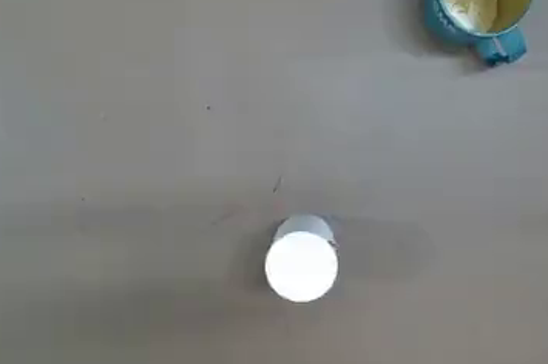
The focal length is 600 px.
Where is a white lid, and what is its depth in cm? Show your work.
Position in the image: (301, 261)
Edges: (266, 266), (337, 266)
Span in pixels = 337 - 266 = 71 px
Actual span ≈ 5.7 cm
Distance from the camera = focal length × actual span / span in pixels = 600 × 5.7 / 71 = 48.2 cm
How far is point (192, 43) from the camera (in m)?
0.563
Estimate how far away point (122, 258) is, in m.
0.585
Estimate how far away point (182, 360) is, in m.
0.600
